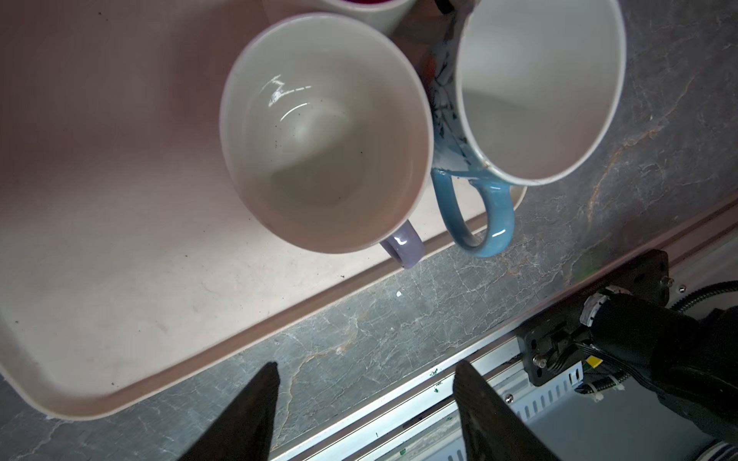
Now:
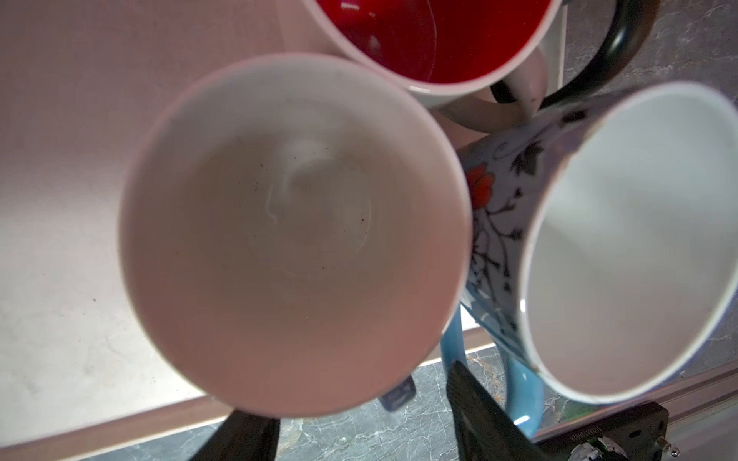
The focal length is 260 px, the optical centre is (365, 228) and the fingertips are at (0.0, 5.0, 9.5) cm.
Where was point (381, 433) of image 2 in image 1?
[420, 319]
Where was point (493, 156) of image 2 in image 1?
[434, 44]
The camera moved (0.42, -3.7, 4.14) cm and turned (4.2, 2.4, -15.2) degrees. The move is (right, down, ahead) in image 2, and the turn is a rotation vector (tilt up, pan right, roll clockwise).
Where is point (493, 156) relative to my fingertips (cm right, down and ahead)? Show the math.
Match in image 1: (434, 44)
Lens distortion: small, but non-square pixels can throw off triangulation
Depth ≈ 7.9 cm
Right of the camera ≈ 3.9 cm
Down from the camera ≈ -2.0 cm
Offset = (right, down, depth) - fingertips = (3.9, -2.0, 7.9) - (0.0, 5.0, 9.5) = (3.9, -7.0, -1.6) cm
Between the fingers? no
